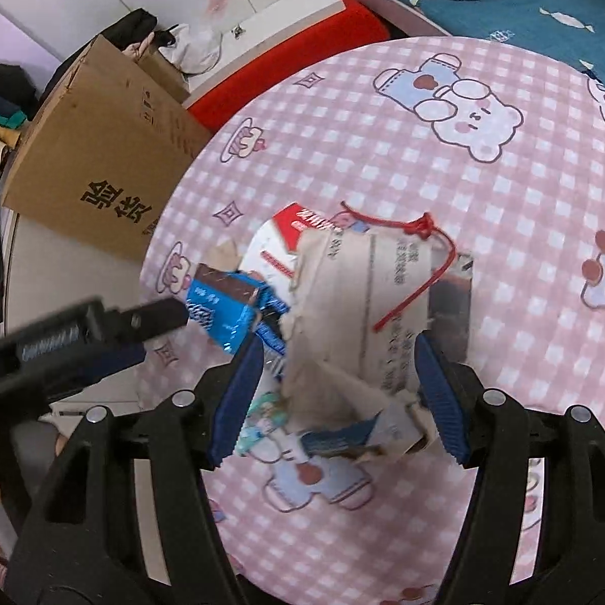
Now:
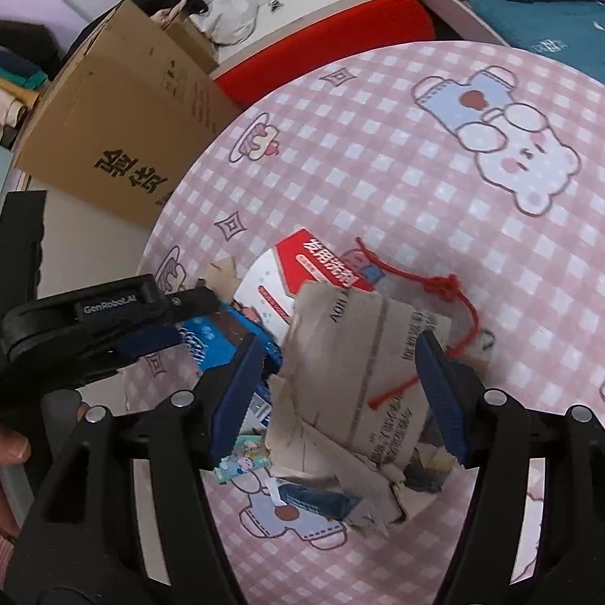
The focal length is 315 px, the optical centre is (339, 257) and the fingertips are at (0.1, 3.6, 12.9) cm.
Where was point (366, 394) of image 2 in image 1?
[369, 321]
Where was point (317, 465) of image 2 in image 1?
[335, 399]
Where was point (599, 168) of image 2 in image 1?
[539, 118]
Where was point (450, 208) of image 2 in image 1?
[417, 167]
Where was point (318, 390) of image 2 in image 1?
[326, 327]
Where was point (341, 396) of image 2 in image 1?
[347, 327]
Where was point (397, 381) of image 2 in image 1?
[395, 304]
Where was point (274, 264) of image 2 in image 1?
[272, 231]
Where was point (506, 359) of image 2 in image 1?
[487, 280]
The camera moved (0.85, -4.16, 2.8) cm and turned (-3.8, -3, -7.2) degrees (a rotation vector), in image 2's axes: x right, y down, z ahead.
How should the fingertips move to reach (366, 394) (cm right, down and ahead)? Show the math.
Same point in image 1: (369, 321)
Lens distortion: too large to triangulate
Estimated depth ≈ 14.4 cm
Right of the camera ≈ 1.3 cm
Down from the camera ≈ 6.7 cm
From the fingertips = (right, down, depth) − fingertips = (1.3, 6.7, 14.4) − (0.1, 3.6, 12.9) = (1.2, 3.1, 1.5) cm
Between the fingers? no
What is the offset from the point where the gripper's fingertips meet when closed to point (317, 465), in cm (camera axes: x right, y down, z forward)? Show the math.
Same point in image 1: (335, 399)
Lens distortion: too large to triangulate
Estimated depth ≈ 15.1 cm
Right of the camera ≈ -1.3 cm
Down from the camera ≈ 11.9 cm
From the fingertips = (right, down, depth) − fingertips = (-1.3, 11.9, 15.1) − (0.1, 3.6, 12.9) = (-1.4, 8.3, 2.2) cm
Between the fingers? no
